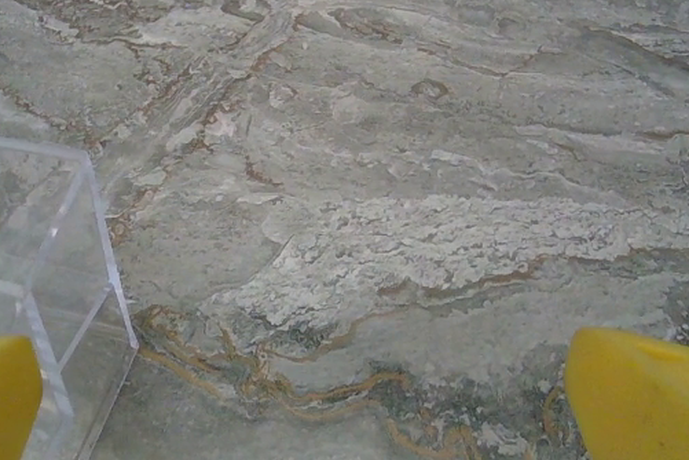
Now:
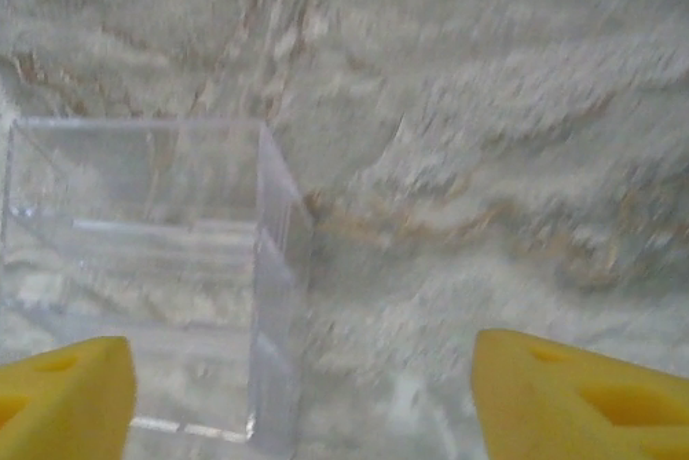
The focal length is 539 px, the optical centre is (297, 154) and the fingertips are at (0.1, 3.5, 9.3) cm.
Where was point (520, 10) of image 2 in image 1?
[446, 155]
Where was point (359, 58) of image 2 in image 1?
[259, 168]
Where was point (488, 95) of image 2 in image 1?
[396, 237]
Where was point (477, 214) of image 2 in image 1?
[355, 380]
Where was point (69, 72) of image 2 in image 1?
out of view
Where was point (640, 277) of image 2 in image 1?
out of view
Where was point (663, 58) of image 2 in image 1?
[597, 234]
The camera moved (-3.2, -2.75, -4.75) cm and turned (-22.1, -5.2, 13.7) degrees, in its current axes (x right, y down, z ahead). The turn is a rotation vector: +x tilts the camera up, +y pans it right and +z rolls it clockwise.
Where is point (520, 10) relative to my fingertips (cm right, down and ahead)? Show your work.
Match in image 1: (446, 155)
Lens distortion: small
With the camera's turn undone = (446, 155) rotated by (22.1, 5.2, -13.7) degrees = (486, -113)
Parallax in y = -113 − 10 = -123 px
Pixels from centre = -113 − 154 = -267 px
Depth = (focal length × move down − pixels from centre × move ahead) / parallax = (539 × (-2.75) − (-267) × (-4.75)) / (-123) = (-1482.25 − 1268.25) / (-123) = -2750.5 / (-123) = 22.4 cm
Right of the camera = (x − centre x) × depth / focal length = (520 − 297) × 22.4 / 539 = 9.3 cm
Down from the camera = (y − centre y) × depth / focal length = (10 − 154) × 22.4 / 539 = -6.0 cm
From the fingertips = (right, down, depth) − fingertips = (9.3, -6.0, 22.4) − (0.1, 3.5, 9.3) = (9.2, -9.5, 13.1) cm
Between the fingers? no
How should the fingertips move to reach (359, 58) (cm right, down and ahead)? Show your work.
Match in image 1: (259, 168)
Lens distortion: small
With the camera's turn undone = (259, 168) rotated by (22.1, 5.2, -13.7) degrees = (286, -43)
Parallax in y = -43 − 58 = -101 px
Pixels from centre = -43 − 154 = -197 px
Depth = (focal length × move down − pixels from centre × move ahead) / parallax = (539 × (-2.75) − (-197) × (-4.75)) / (-101) = (-1482.25 − 935.75) / (-101) = -2418 / (-101) = 23.9 cm
Right of the camera = (x − centre x) × depth / focal length = (359 − 297) × 23.9 / 539 = 2.7 cm
Down from the camera = (y − centre y) × depth / focal length = (58 − 154) × 23.9 / 539 = -4.3 cm
From the fingertips = (right, down, depth) − fingertips = (2.7, -4.3, 23.9) − (0.1, 3.5, 9.3) = (2.6, -7.8, 14.6) cm
Between the fingers? no
